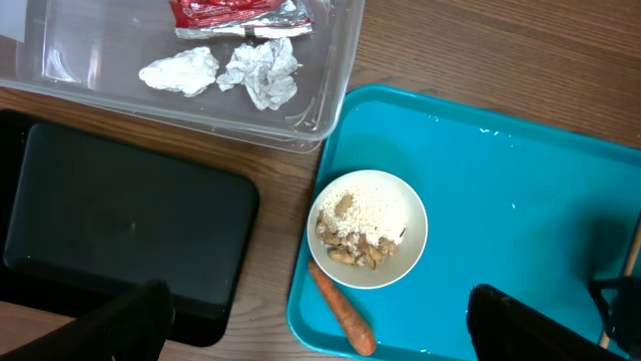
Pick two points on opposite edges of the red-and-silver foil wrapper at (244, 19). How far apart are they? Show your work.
True size ≈ 12.4 cm
Endpoints: (176, 19), (311, 19)
Apparent size = 311 − 176 = 135 px
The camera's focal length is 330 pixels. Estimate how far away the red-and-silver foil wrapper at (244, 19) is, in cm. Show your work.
Depth = focal length × true size / apparent size = 330 × 12.4 / 135 = 30.3 cm
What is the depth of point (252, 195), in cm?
35.7
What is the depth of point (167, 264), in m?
0.360
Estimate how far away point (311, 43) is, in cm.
34.1
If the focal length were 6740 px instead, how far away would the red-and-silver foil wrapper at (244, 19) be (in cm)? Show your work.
Depth = focal length × true size / apparent size = 6740 × 12.4 / 135 = 619.1 cm
